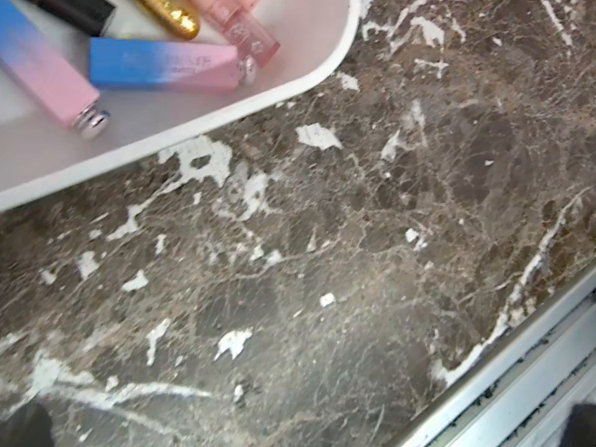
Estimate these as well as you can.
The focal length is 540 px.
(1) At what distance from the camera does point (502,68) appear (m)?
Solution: 0.36 metres
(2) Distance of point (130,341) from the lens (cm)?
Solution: 26 centimetres
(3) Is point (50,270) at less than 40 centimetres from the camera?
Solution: yes
